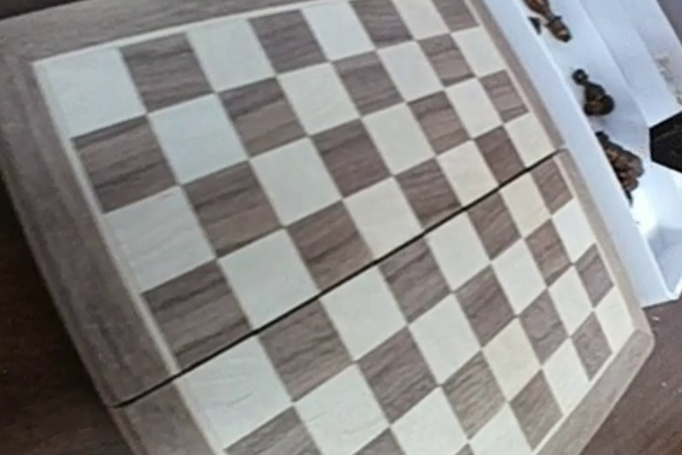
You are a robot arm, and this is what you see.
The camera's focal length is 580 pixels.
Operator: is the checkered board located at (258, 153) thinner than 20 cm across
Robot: Yes
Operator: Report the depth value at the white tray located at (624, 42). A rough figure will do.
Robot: Roughly 47 cm from the viewpoint.
